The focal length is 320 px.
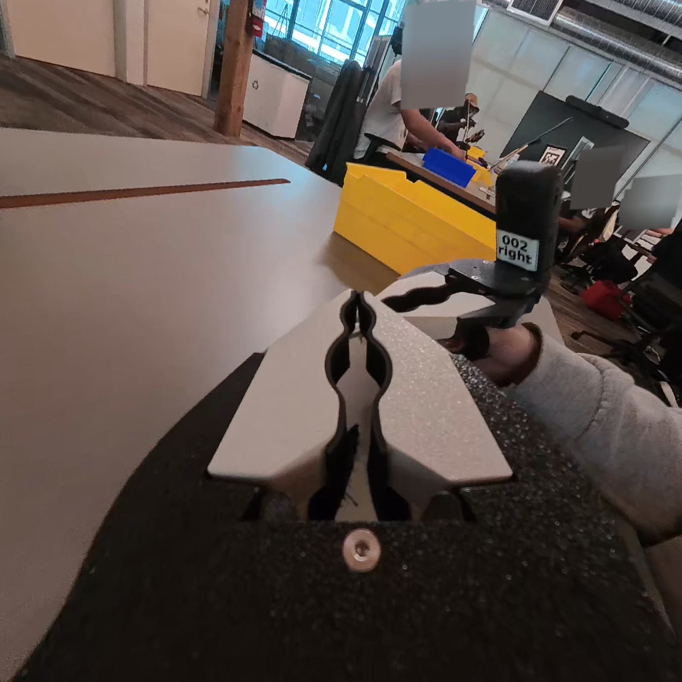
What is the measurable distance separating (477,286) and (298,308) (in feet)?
0.56

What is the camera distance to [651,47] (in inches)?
154.29

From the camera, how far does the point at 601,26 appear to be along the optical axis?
405.9 cm

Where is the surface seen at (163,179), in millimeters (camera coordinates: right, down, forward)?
(-237, -220, 436)

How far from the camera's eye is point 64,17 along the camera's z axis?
9.275 feet

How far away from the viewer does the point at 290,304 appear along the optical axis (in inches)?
12.83

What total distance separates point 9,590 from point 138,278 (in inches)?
8.30

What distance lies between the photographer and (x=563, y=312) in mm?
2895

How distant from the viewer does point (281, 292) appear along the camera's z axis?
13.27 inches

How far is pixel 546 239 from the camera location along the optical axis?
0.23m

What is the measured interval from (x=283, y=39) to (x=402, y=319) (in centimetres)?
636.8

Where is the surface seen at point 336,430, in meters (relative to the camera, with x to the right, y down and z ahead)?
(-0.001, 0.020, 0.074)

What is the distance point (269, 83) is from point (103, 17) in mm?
1570

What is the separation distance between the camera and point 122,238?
31.0cm

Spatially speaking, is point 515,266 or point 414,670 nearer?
point 414,670

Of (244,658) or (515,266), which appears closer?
(244,658)

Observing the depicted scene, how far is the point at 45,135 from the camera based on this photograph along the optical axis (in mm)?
408

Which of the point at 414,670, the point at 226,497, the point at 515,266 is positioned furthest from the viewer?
the point at 515,266

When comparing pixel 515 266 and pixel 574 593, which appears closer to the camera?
pixel 574 593

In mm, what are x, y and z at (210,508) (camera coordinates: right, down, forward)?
(-23, 30, 61)

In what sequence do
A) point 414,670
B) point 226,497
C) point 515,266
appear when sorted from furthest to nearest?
1. point 515,266
2. point 226,497
3. point 414,670

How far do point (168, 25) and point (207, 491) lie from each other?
17.288ft
